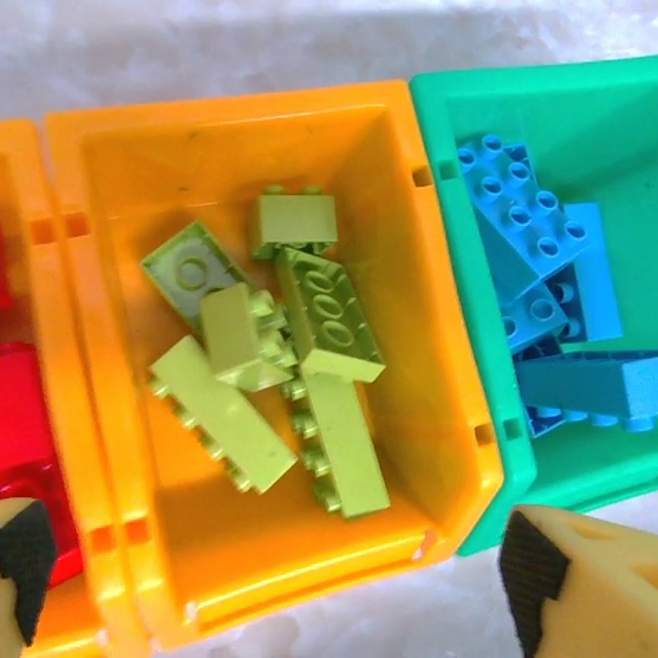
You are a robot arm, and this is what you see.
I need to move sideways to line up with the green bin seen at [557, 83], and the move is 0.10 metres right.
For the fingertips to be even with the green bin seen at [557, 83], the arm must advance 0.15 metres.
